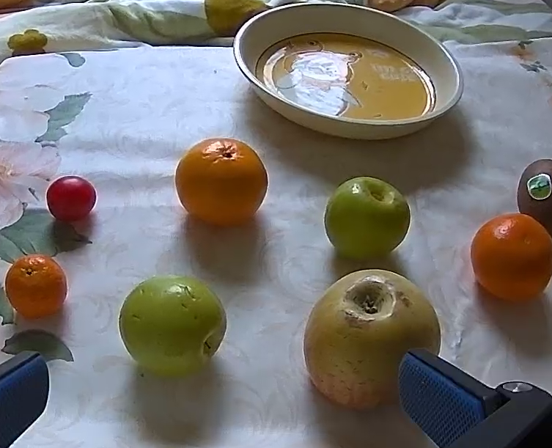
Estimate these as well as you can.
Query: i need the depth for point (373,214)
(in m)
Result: 0.306
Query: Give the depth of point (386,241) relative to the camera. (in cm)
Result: 31.2
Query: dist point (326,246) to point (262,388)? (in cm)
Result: 10.4
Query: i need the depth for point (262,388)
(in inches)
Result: 10.7
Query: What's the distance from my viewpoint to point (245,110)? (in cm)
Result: 42.3
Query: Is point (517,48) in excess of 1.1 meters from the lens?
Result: No.
